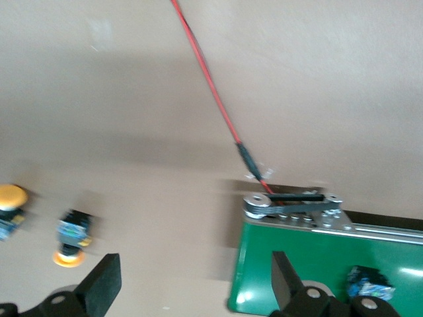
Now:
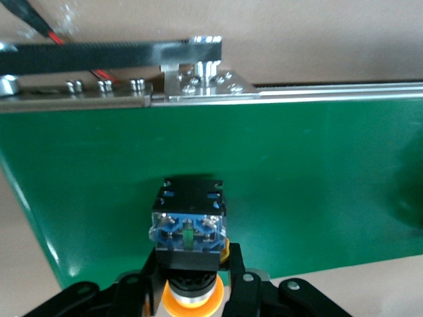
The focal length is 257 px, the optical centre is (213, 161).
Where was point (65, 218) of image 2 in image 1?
[254, 265]
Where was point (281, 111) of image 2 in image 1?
[366, 241]
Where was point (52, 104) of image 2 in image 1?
[275, 223]
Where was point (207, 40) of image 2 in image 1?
[334, 201]
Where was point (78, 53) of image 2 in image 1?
[289, 206]
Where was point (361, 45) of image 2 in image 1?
[412, 201]
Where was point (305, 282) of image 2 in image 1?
on the gripper
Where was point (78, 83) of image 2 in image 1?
[285, 216]
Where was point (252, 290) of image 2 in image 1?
on the gripper
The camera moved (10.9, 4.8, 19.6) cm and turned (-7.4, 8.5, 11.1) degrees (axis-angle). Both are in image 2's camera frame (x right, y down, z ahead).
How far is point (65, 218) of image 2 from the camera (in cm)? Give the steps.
Same point in image 1: (254, 265)
Lens distortion: small
With the camera's turn undone = (254, 265) rotated by (7.4, -8.5, -11.1) degrees = (230, 221)
Disparity in x = 230 - 65 = 165 px
Pixels from centre = 230 - 213 = 17 px
Depth = (focal length * move right - pixels from centre * move ahead) / disparity = (257 * 10.9 - 17 * 19.6) / 165 = (2801.3 - 333.2) / 165 = 2468.1 / 165 = 15.0 cm
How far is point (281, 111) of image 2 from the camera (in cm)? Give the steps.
Same point in image 1: (366, 241)
Lens distortion: small
With the camera's turn undone = (366, 241) rotated by (7.4, -8.5, -11.1) degrees = (324, 177)
Disparity in y = 177 - 111 = 66 px
Pixels from centre = 177 - 161 = 16 px
Depth = (focal length * move down - pixels from centre * move ahead) / disparity = (257 * 4.8 - 16 * 19.6) / 66 = (1233.6 - 313.6) / 66 = 920 / 66 = 13.9 cm
